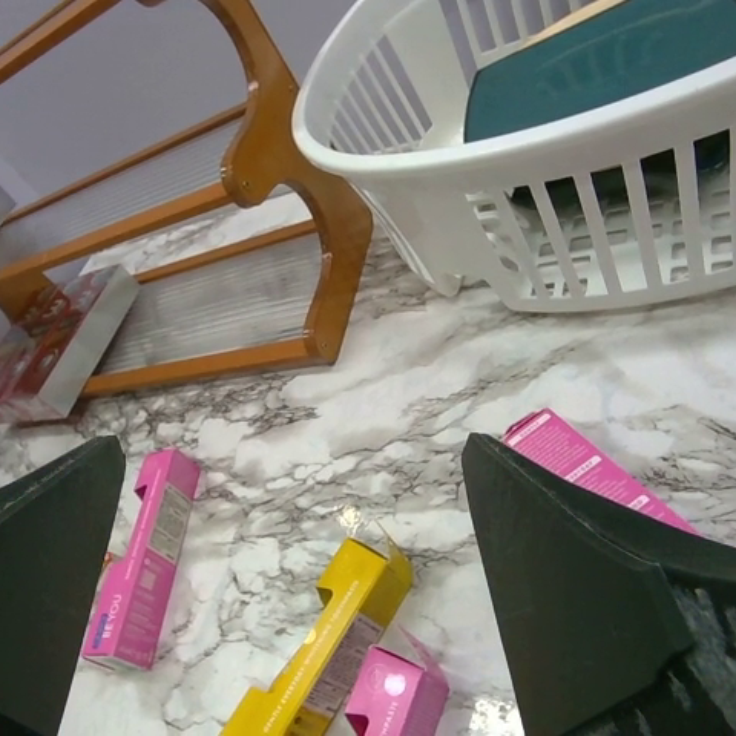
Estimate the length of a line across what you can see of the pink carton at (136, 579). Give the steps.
Physical span ≈ 16.0 cm
Edges: (114, 667), (170, 449)
Span in pixels = sqrt((170 - 114)^2 + (667 - 449)^2) = 225 px
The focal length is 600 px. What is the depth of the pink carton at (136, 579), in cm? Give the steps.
Distance from the camera = focal length * physical span / span in pixels = 600 * 16.0 / 225 = 42.7 cm
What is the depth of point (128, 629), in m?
0.401
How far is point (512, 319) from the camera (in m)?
0.431
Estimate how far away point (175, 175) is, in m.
0.518
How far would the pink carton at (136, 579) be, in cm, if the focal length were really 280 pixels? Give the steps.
Distance from the camera = focal length * physical span / span in pixels = 280 * 16.0 / 225 = 19.9 cm
